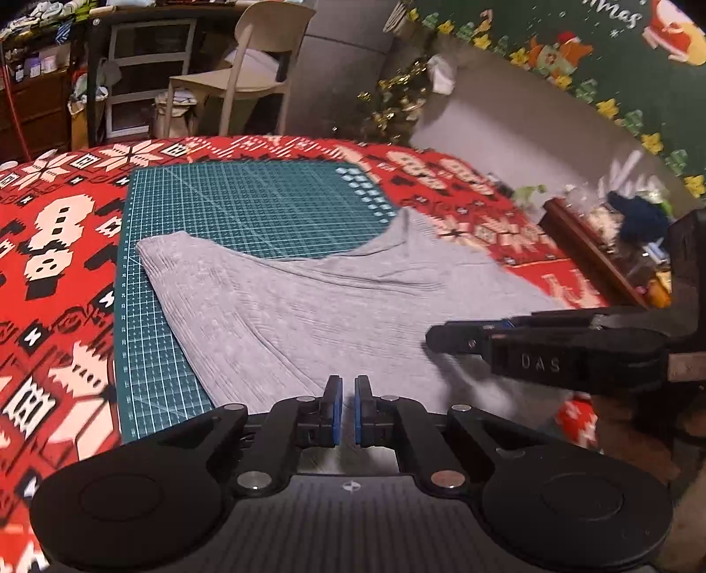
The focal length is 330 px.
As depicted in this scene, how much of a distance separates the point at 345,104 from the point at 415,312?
5.527 ft

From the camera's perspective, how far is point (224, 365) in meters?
0.173

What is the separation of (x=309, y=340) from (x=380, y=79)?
5.889ft

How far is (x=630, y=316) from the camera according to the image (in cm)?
14.4

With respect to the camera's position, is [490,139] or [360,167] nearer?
[360,167]

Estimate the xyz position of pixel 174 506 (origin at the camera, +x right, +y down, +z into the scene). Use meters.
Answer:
(-0.033, 0.037, 0.046)

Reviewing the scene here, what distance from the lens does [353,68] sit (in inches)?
53.58

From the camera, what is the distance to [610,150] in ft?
2.463

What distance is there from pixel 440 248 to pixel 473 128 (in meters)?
1.240

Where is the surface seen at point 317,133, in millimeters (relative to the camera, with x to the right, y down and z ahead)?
(-187, -944, 1598)

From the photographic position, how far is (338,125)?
160.1 centimetres

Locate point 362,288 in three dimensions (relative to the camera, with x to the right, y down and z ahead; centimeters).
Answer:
(0.7, -1.4, 24.5)

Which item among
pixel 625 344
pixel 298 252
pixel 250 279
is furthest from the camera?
pixel 298 252

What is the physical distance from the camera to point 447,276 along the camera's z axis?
297mm

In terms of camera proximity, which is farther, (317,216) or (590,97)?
(590,97)

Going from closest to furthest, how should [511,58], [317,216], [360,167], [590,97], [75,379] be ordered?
[75,379], [317,216], [360,167], [590,97], [511,58]

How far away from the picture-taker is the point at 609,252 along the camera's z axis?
653mm

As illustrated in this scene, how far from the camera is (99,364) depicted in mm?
155

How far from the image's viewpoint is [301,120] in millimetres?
1494

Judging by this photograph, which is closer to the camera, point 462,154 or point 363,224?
point 363,224

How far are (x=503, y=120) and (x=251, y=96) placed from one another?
3.220ft

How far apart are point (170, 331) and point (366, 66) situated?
5.764 ft

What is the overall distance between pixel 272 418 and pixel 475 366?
18.5cm
